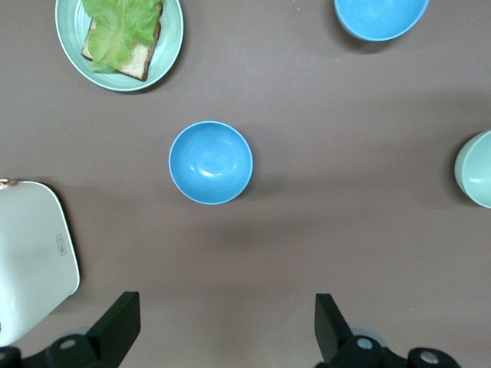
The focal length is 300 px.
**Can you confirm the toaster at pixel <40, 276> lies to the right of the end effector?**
no

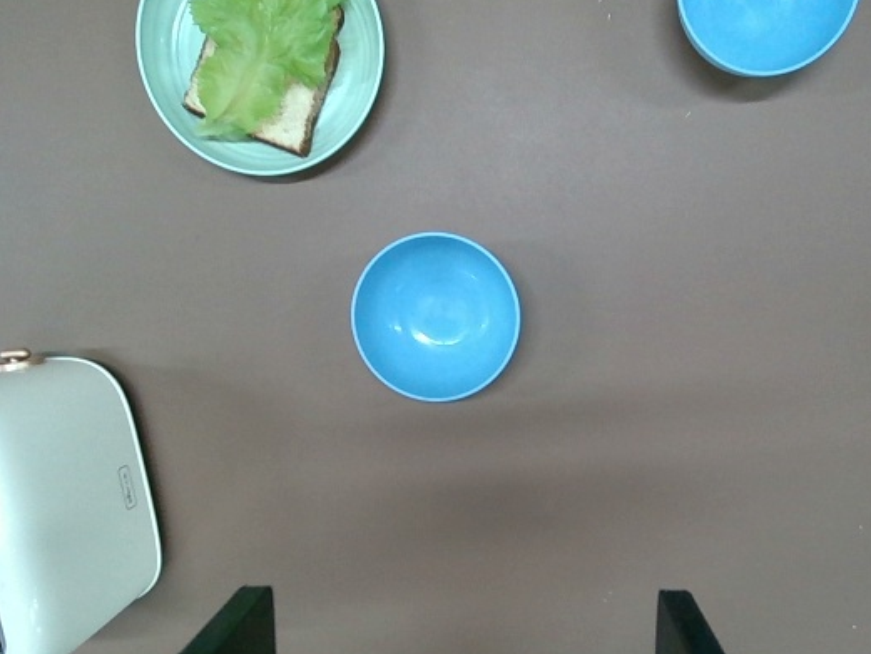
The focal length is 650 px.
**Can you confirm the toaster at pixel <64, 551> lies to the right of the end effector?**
no

